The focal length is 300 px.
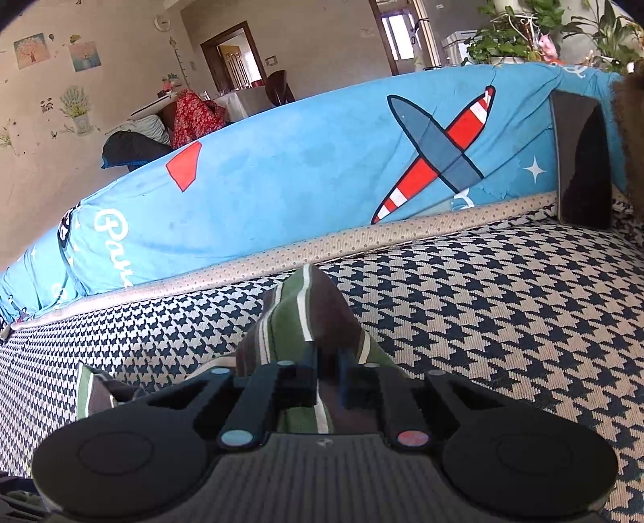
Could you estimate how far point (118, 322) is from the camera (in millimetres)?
359

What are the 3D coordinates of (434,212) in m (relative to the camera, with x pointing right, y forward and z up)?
(0.120, 0.306, 0.073)

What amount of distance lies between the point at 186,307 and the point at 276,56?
14.187 ft

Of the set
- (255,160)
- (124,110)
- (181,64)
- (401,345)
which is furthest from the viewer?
(181,64)

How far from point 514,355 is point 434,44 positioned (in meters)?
2.076

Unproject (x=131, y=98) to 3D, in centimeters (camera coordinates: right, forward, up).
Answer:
(-171.9, 189.6, 161.1)

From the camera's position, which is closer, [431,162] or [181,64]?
[431,162]

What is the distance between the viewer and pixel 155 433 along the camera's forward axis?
51 mm

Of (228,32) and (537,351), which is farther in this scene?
(228,32)

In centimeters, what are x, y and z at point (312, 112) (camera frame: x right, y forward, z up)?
(-1.2, 29.4, 18.3)

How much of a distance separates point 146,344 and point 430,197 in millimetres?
360

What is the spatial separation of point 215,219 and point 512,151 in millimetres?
362

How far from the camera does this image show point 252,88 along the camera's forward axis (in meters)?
1.945

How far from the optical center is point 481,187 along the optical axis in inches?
11.18

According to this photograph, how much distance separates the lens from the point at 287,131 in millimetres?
304

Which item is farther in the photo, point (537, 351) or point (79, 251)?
point (79, 251)

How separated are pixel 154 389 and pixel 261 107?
7.653 feet

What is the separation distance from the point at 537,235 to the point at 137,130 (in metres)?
2.200

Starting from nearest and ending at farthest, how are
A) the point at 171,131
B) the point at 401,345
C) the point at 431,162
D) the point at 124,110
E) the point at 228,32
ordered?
the point at 401,345 < the point at 431,162 < the point at 171,131 < the point at 124,110 < the point at 228,32

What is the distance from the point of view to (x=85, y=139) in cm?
153.6

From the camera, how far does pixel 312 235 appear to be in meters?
0.341

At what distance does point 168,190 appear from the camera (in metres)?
0.350

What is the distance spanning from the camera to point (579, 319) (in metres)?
0.155
